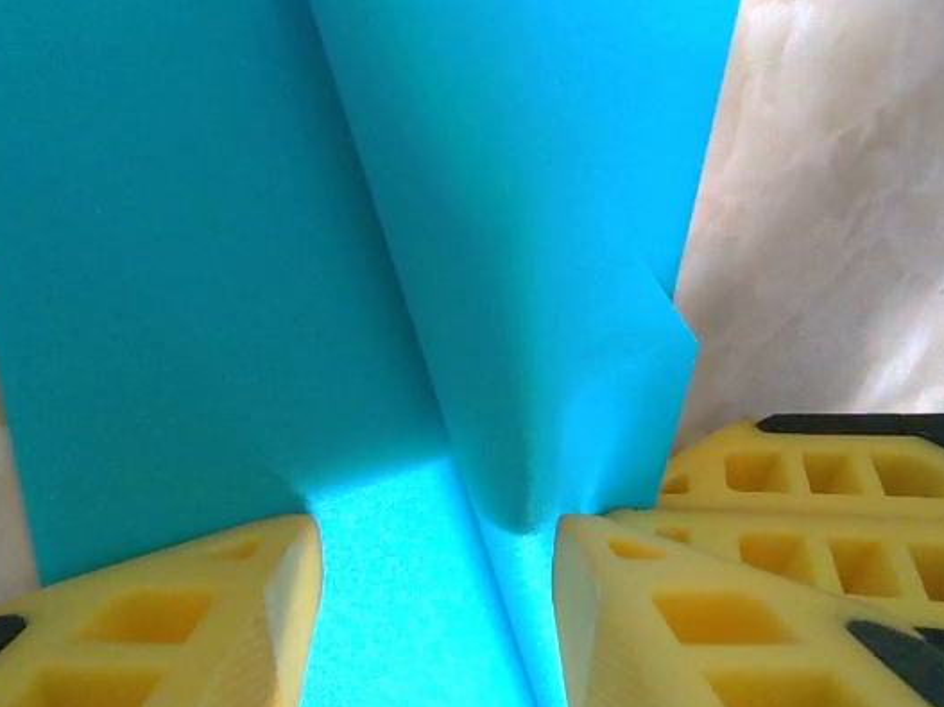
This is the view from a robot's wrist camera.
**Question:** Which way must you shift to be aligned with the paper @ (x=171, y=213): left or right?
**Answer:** left

